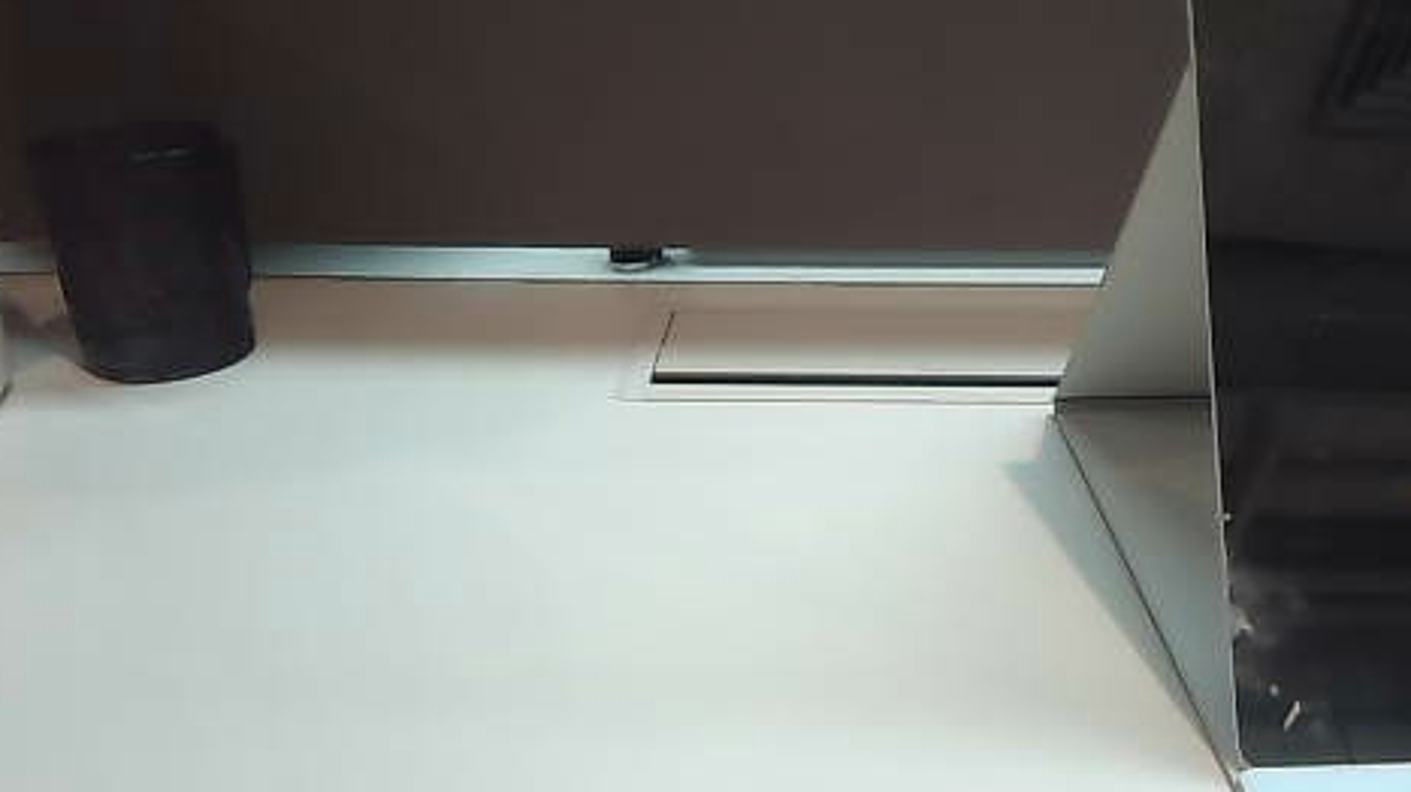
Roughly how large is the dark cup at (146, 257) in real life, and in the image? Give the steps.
Physical size ≈ 10.9 cm
Edge pixels: (127, 125), (164, 382)
Apparent size = √((164 - 127)² + (382 - 125)²) = 260 px
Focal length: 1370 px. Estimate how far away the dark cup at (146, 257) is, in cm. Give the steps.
Distance = focal length · physical size / apparent size = 1370 · 10.9 / 260 = 57.4 cm
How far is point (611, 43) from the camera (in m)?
0.651
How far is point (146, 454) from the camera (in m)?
0.536
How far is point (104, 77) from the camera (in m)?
0.665
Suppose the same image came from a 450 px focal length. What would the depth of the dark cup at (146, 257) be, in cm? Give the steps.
Distance = focal length · physical size / apparent size = 450 · 10.9 / 260 = 18.9 cm
